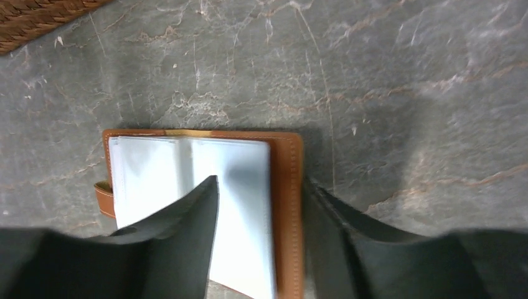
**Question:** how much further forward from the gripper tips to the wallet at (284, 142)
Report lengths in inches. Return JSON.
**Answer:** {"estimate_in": 0.4}

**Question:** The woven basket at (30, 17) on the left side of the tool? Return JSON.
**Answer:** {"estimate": true}

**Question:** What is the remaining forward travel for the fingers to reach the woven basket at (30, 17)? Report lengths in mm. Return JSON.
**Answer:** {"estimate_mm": 118}

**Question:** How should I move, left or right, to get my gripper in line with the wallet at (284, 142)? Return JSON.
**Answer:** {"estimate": "right"}

